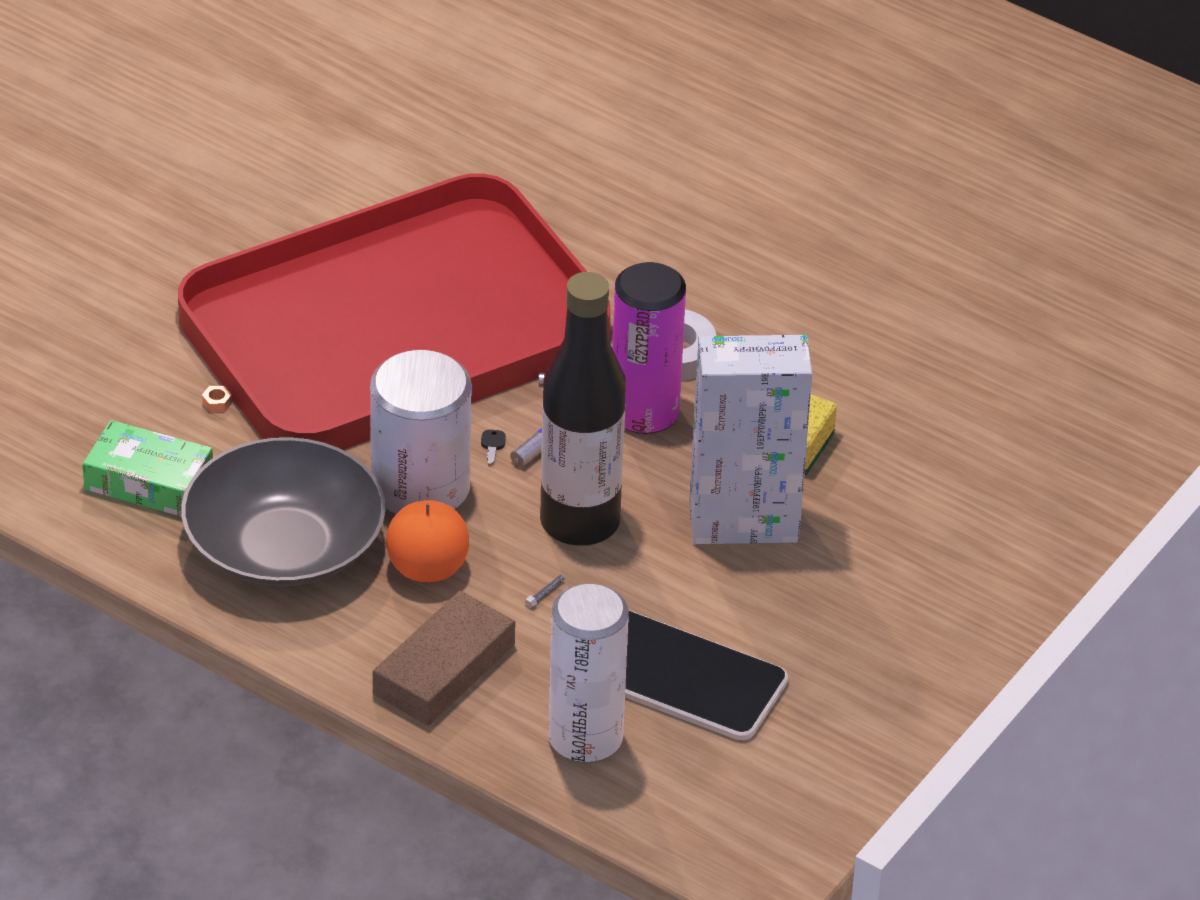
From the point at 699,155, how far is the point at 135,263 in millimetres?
467

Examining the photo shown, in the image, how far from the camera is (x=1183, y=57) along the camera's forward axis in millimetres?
3984

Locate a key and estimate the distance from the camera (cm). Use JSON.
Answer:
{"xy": [492, 443], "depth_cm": 365.6}

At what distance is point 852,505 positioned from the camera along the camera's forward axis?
3623 mm

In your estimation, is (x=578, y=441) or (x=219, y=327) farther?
(x=219, y=327)

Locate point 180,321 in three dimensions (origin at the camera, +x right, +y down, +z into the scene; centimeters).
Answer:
(-32.4, -9.9, 374.2)

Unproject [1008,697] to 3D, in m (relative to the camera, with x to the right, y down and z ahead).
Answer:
(0.277, 0.168, 3.286)

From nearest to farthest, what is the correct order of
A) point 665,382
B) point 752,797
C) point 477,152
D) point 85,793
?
point 752,797, point 665,382, point 477,152, point 85,793

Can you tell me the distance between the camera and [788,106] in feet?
12.982

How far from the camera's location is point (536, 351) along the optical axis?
3697mm

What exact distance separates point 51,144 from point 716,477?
689mm

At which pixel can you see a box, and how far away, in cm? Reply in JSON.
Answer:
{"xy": [749, 438], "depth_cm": 351.5}

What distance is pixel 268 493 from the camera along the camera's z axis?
360.5 centimetres

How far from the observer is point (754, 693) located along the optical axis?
347.0 centimetres

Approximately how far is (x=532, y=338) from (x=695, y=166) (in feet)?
0.813

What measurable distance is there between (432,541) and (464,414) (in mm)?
100

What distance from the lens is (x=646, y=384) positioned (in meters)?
3.632

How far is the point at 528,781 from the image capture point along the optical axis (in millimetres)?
3414
